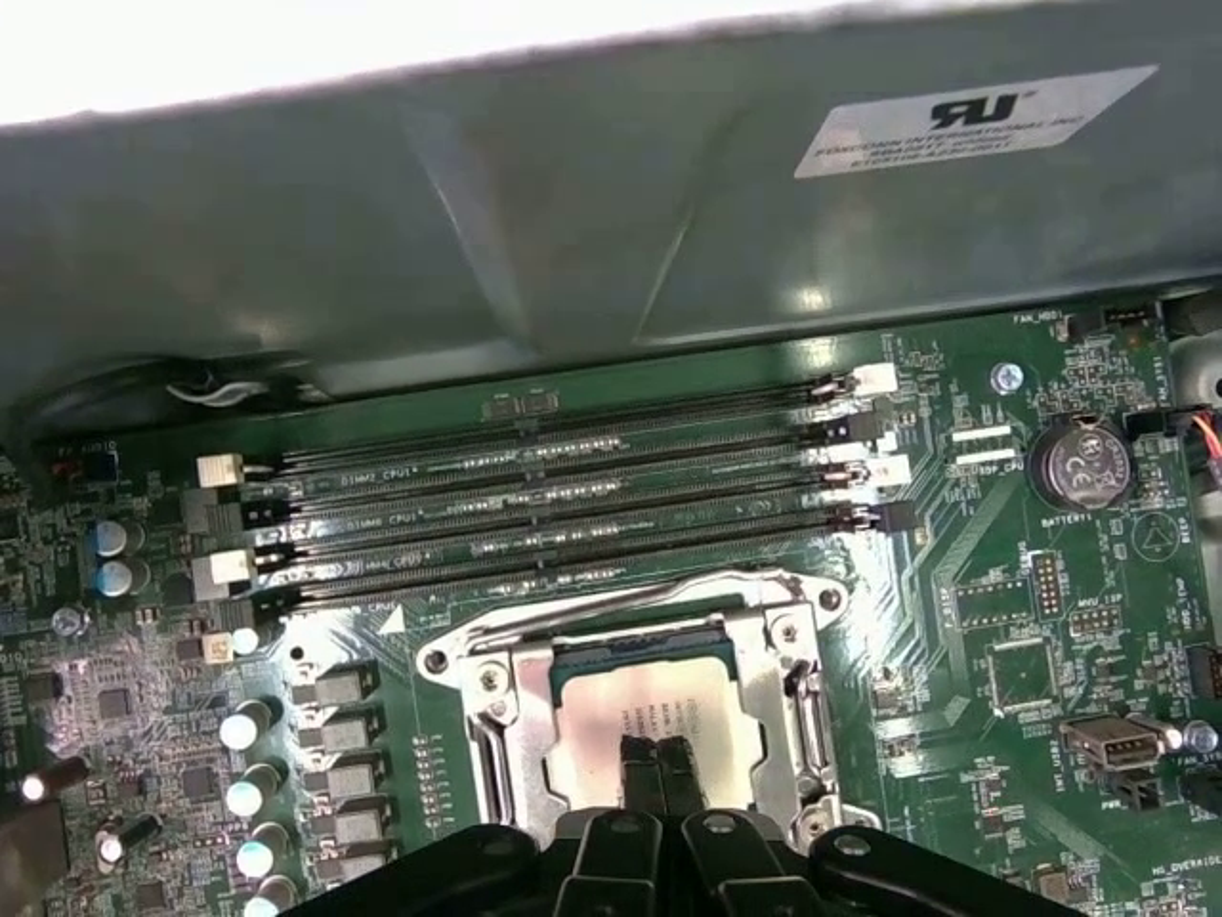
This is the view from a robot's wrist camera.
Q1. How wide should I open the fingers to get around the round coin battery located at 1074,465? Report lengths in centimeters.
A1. 2.4

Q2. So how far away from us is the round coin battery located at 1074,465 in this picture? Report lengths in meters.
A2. 0.179

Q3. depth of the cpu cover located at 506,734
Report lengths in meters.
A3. 0.171

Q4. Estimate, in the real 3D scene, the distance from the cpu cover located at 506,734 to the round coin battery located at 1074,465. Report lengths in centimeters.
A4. 14.8

